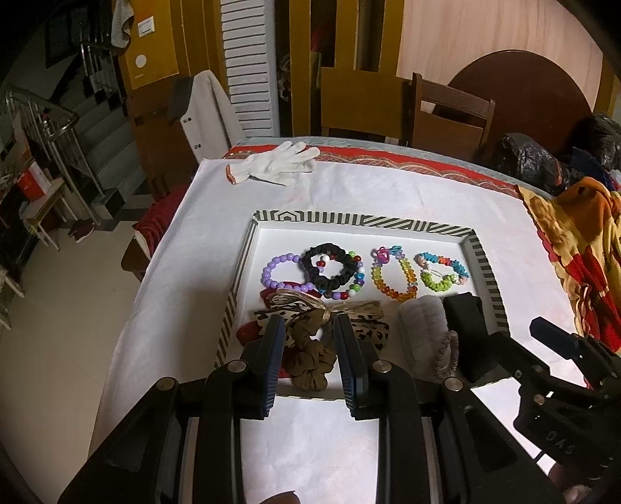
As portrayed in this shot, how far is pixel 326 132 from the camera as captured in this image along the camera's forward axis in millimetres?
900

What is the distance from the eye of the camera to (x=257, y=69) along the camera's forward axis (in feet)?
2.39

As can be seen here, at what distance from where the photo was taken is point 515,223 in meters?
0.38

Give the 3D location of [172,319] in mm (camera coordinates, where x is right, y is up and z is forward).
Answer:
(-174, -74, 257)

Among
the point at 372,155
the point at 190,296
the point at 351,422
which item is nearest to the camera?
the point at 351,422

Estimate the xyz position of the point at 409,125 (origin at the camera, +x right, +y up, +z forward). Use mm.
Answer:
(381, 521, 762)

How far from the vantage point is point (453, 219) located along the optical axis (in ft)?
1.22

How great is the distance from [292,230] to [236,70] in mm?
889

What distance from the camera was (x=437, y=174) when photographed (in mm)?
457

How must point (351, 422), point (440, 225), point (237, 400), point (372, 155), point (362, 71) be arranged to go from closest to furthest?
1. point (237, 400)
2. point (351, 422)
3. point (440, 225)
4. point (372, 155)
5. point (362, 71)

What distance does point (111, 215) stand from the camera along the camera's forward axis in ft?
4.78

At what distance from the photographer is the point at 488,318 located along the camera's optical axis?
0.809ft

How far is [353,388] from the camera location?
70 mm

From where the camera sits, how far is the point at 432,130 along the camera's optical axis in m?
0.74

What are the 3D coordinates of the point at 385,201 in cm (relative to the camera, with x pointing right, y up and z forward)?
(12.9, 10.2, 39.0)

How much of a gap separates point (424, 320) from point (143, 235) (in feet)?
3.18

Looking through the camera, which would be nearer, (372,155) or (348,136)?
(372,155)

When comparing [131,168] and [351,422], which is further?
[131,168]

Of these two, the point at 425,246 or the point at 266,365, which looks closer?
the point at 266,365

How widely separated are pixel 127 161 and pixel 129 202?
1.685 feet

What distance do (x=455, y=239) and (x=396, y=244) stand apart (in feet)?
0.34

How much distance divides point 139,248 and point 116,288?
67.8 centimetres

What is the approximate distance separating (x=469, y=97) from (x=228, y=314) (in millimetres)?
1054
